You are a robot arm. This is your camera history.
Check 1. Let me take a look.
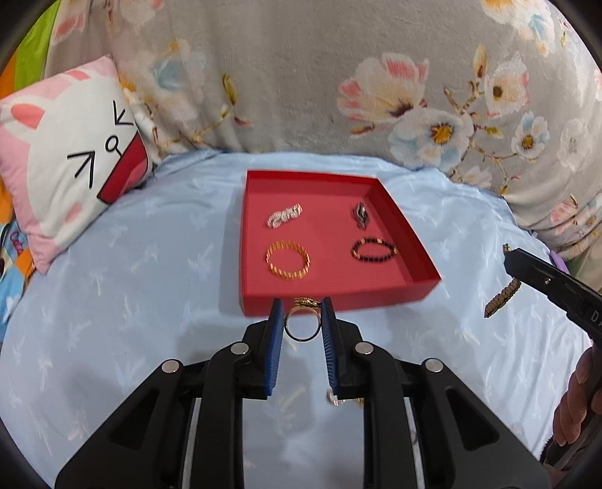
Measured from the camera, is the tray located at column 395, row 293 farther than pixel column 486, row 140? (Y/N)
N
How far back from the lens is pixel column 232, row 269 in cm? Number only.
28.6
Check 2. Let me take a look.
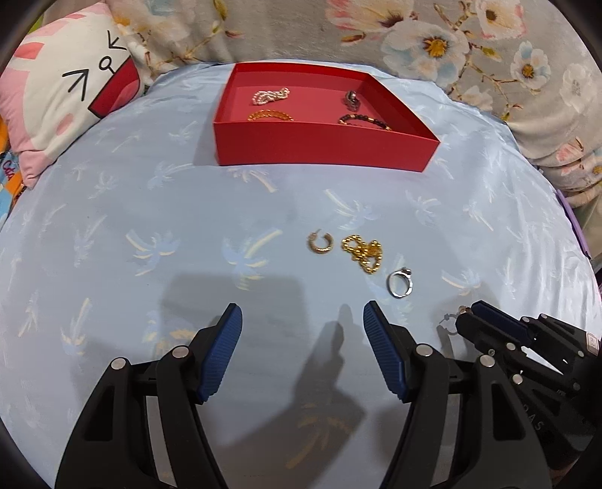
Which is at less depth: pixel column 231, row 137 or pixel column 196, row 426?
pixel column 196, row 426
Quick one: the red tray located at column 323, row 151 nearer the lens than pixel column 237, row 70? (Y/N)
Y
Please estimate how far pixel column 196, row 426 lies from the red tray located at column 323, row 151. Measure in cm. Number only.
22.5
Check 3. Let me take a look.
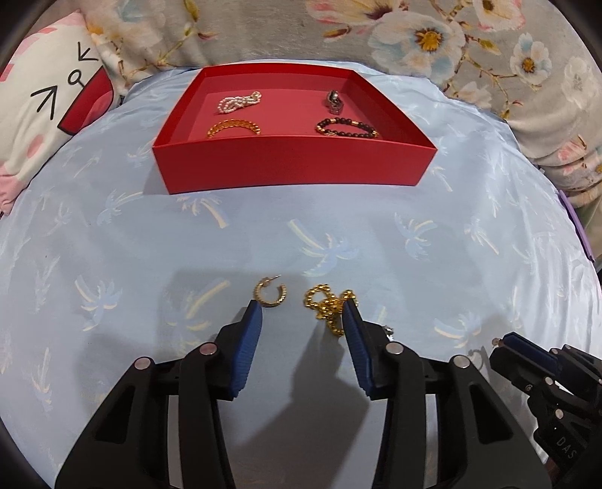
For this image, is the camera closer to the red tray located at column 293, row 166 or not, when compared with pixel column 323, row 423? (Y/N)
N
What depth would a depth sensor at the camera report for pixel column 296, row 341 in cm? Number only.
12.1
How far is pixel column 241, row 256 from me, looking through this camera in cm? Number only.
14.7
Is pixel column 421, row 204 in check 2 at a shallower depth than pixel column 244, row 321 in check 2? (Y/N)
N
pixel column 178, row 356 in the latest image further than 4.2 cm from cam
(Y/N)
Y
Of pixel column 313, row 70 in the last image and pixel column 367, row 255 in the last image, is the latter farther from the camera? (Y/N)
N
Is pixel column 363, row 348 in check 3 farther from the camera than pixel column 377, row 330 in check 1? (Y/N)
N
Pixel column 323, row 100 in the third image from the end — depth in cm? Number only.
40.1
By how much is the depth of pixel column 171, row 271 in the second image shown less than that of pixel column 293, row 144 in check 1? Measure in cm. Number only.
34.8
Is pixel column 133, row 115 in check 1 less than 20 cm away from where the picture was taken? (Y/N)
N
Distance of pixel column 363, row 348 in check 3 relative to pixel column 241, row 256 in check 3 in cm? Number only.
9.7
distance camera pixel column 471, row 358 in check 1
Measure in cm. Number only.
22.2
